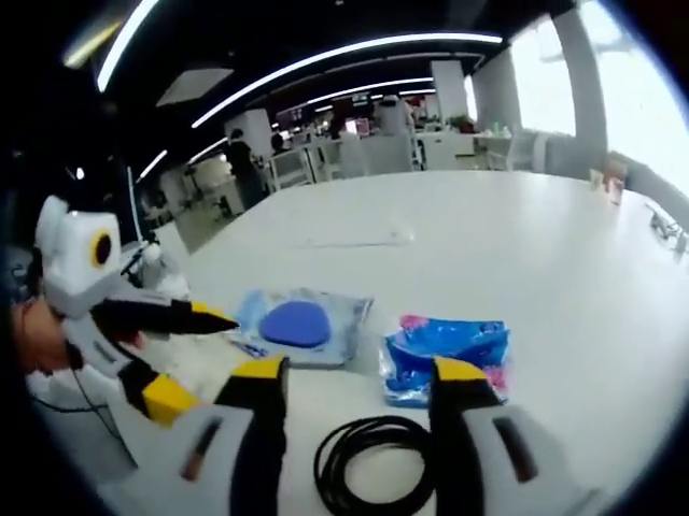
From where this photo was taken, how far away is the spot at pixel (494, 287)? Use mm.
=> Roughly 285mm from the viewpoint.
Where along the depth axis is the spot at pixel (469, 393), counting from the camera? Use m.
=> Its depth is about 0.063m.
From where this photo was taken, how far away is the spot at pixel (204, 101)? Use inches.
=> Depth: 115.0in.
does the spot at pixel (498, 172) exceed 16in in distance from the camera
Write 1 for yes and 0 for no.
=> 1
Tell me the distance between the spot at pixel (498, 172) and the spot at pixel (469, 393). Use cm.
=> 99.1cm
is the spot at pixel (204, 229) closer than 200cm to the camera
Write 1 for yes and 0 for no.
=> 0
